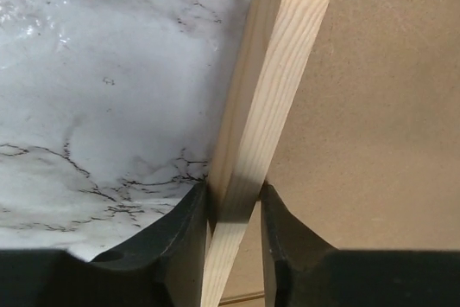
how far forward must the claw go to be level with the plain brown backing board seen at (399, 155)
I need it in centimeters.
Approximately 2 cm.
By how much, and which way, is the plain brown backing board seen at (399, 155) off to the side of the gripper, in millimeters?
Right by 80 mm.
